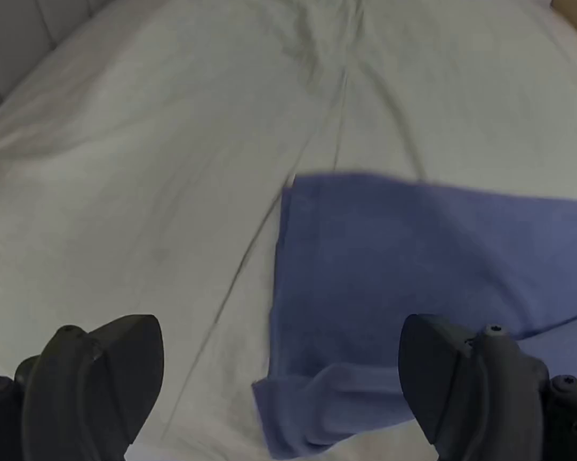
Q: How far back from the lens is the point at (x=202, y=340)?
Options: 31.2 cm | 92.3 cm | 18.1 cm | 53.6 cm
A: 18.1 cm
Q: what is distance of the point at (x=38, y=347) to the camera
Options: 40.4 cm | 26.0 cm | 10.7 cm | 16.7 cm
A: 16.7 cm
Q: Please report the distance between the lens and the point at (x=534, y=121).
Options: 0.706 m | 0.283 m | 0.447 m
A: 0.283 m
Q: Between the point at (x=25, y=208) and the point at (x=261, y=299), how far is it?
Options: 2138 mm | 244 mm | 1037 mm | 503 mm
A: 244 mm
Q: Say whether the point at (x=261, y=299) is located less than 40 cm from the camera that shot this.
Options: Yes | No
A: Yes
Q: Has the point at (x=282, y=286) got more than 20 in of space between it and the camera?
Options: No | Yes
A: No
